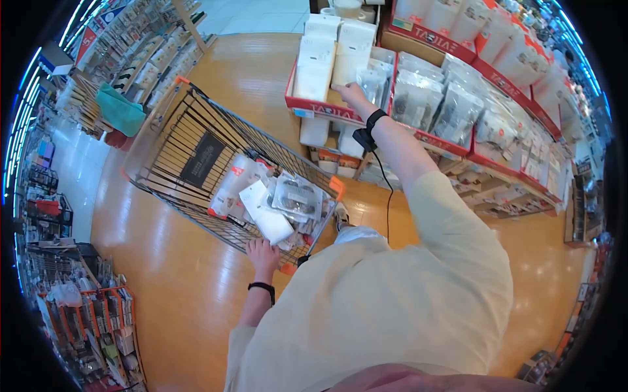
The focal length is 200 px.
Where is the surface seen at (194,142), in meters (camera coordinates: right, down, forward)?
(-0.559, -0.209, 0.820)

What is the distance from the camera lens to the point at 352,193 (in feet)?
4.984

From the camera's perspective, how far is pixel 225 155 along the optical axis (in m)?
1.036

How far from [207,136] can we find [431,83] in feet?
3.332

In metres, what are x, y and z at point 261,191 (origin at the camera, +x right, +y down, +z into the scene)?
(-0.238, 0.022, 0.933)

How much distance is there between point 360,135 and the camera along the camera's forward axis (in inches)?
19.73

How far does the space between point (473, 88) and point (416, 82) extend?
28.8 cm

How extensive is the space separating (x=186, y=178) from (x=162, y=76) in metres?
1.877

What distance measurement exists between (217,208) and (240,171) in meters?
0.218

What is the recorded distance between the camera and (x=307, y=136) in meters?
1.040

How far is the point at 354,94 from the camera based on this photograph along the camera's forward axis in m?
0.501

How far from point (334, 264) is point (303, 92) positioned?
66.4cm

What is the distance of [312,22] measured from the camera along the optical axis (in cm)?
60.3

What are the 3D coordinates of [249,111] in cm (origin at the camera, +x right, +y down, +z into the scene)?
(-49.1, -58.6, 144.0)

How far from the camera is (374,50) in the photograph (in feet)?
2.202

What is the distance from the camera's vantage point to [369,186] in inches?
59.81

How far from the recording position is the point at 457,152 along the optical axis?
683 mm
